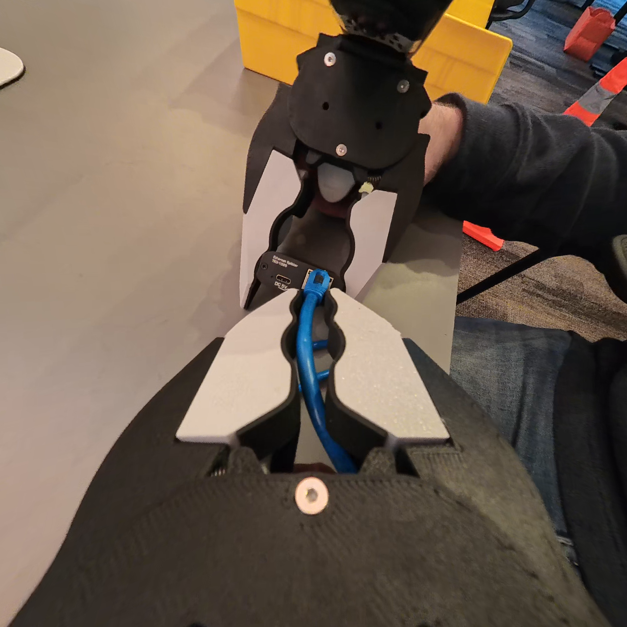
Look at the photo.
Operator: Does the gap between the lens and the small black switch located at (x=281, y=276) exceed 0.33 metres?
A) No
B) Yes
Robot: A) No
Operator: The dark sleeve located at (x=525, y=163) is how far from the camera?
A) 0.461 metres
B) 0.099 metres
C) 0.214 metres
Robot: C) 0.214 metres
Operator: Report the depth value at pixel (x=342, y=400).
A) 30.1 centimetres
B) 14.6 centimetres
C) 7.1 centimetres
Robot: C) 7.1 centimetres
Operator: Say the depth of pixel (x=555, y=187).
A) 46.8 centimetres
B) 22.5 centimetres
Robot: B) 22.5 centimetres
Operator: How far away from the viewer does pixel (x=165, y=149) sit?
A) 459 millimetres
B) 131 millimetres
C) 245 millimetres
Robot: C) 245 millimetres
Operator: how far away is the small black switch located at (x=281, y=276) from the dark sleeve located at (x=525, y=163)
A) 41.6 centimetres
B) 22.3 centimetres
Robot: B) 22.3 centimetres
